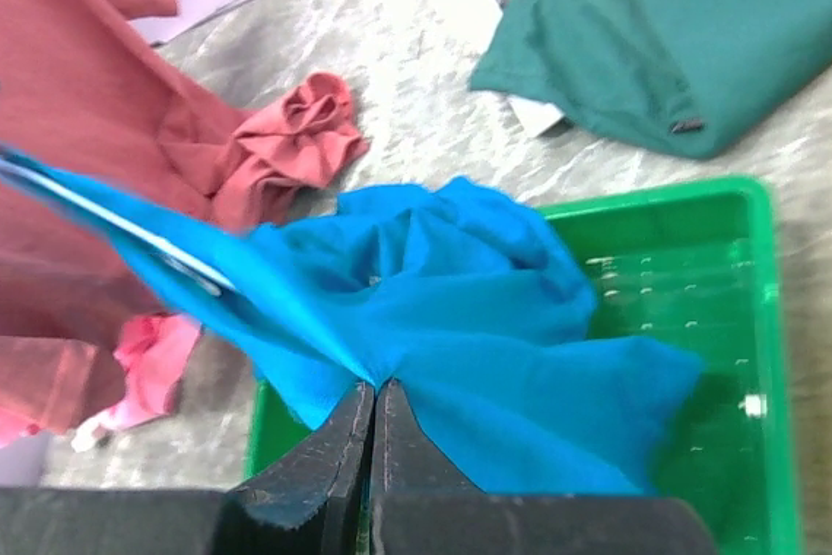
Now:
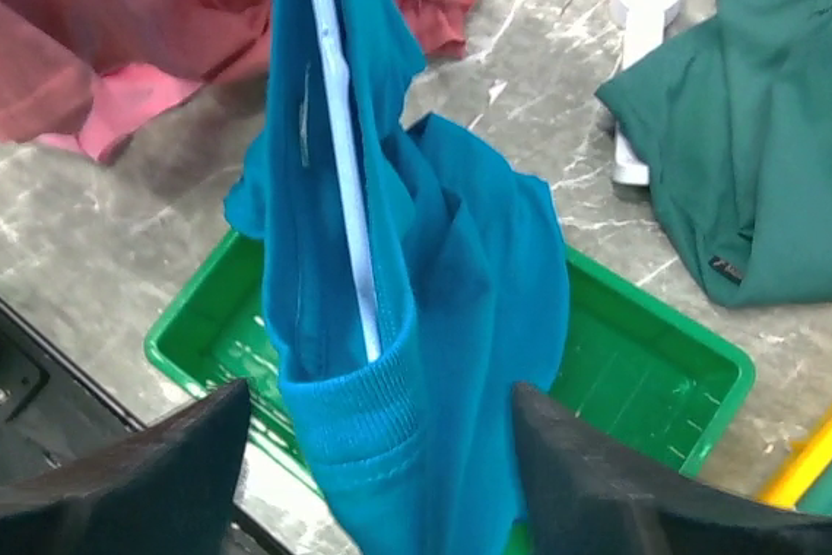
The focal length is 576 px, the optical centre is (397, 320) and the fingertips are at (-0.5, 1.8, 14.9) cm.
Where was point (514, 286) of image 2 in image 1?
[482, 266]
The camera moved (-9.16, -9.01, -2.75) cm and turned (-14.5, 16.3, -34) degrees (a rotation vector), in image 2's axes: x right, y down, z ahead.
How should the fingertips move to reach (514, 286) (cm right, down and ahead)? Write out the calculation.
In image 1: (482, 266)
Lens distortion: small
With the camera's turn undone = (482, 266) rotated by (14.5, -16.3, 34) degrees = (386, 133)
Parallax in y = 133 − 286 = -153 px
Pixels from centre = 133 − 320 = -187 px
Depth = (focal length × move down − pixels from centre × move ahead) ÷ parallax = (576 × (-9.01) − (-187) × (-2.75)) ÷ (-153) = (-5189.76 − 514.25) ÷ (-153) = -5704.01 ÷ (-153) = 37.3 cm
Right of the camera = (x − centre x) × depth ÷ focal length = (514 − 397) × 37.3 ÷ 576 = 7.6 cm
Down from the camera = (y − centre y) × depth ÷ focal length = (286 − 320) × 37.3 ÷ 576 = -2.2 cm
From the fingertips = (right, down, depth) − fingertips = (7.6, -2.2, 37.3) − (-0.5, 1.8, 14.9) = (8.1, -4.0, 22.4) cm
Between the fingers? no
